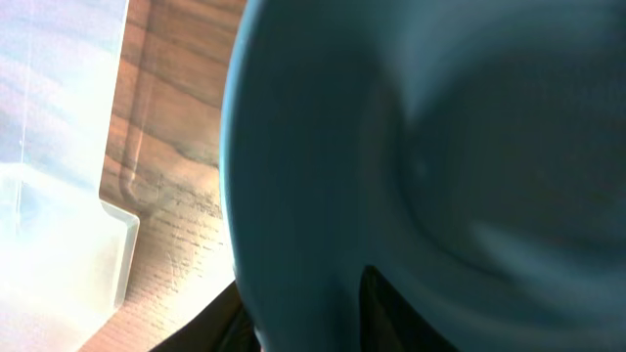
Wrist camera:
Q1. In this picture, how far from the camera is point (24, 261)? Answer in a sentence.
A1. From the lens, point (24, 261) is about 174 mm away.

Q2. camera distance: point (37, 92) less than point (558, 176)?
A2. nope

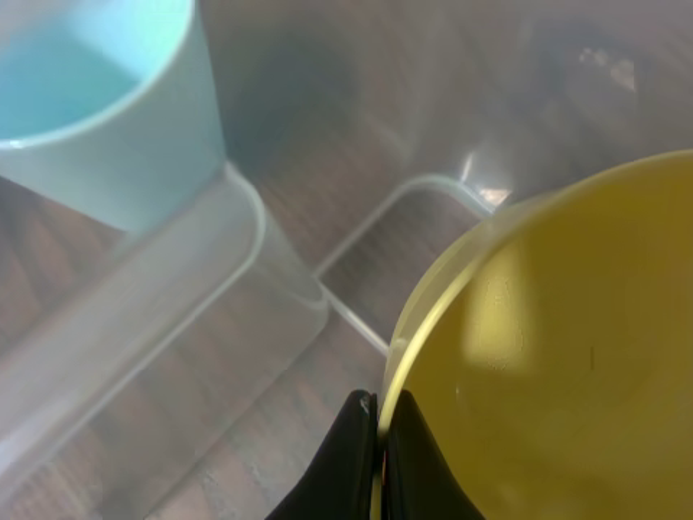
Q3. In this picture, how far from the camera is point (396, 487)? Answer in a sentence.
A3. From the lens, point (396, 487) is about 63 mm away.

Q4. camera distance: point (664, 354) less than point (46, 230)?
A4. yep

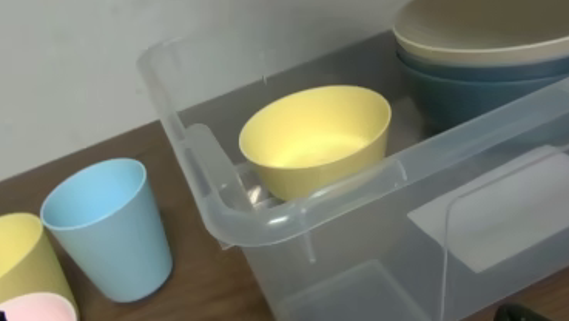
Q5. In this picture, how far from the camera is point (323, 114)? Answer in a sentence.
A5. From the lens, point (323, 114) is about 442 mm away.

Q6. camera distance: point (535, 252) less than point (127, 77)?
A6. yep

